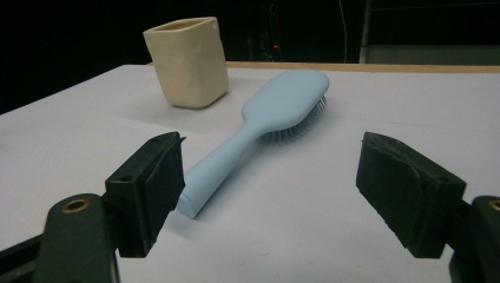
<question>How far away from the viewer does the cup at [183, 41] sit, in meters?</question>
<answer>about 0.304 m</answer>
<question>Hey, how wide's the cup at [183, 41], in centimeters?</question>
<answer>about 9.6 cm</answer>
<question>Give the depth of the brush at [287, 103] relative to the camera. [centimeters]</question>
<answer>about 25.2 cm</answer>
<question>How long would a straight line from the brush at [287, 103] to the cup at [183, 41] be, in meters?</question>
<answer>about 0.151 m</answer>
